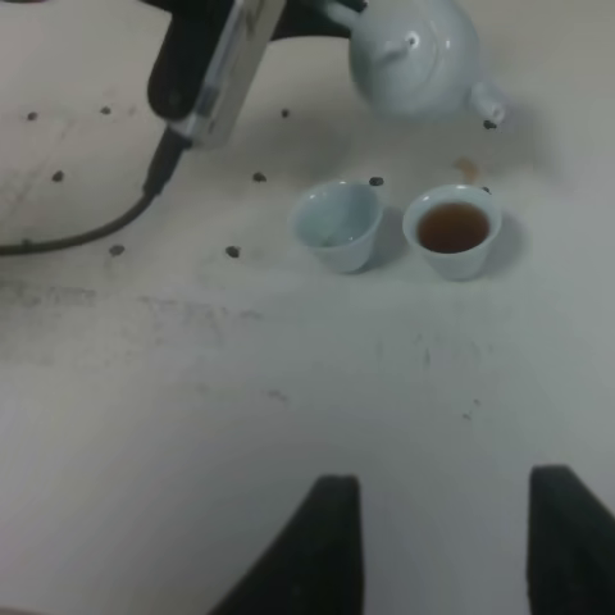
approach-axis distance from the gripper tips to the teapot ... 33.0 cm
